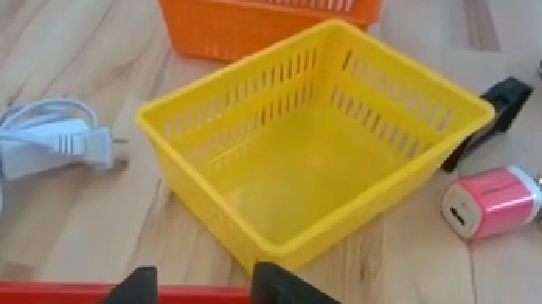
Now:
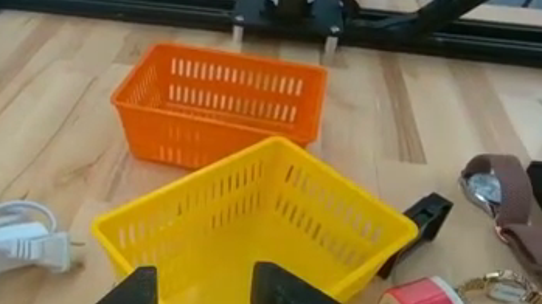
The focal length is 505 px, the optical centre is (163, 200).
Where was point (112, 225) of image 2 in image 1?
[157, 116]
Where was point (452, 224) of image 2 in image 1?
[530, 112]
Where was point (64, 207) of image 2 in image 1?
[105, 107]
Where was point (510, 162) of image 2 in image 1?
out of view
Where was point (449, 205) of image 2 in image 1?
[529, 90]
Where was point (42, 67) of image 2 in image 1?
out of view
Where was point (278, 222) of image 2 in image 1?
[333, 116]
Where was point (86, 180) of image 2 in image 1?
[126, 79]
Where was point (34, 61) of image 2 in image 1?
out of view
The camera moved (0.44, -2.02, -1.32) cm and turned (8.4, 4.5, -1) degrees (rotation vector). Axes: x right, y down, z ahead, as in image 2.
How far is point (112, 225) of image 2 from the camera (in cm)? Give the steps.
Same point in image 1: (157, 116)
Lens distortion: small
With the camera's turn undone = (157, 116) rotated by (-8.4, -4.5, 1) degrees = (118, 190)
Parallax in y = 190 - 225 = -35 px
Pixels from centre = 190 - 200 = -10 px
Depth = (focal length * move down - pixels from centre * move ahead) / parallax = (505 * (-2.02) - (-10) * (-1.32)) / (-35) = (-1020.1 - 13.2) / (-35) = -1033.3 / (-35) = 29.5 cm
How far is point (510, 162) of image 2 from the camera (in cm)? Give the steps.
Same point in image 1: out of view, so can't triangulate
Depth ≈ 36.7 cm
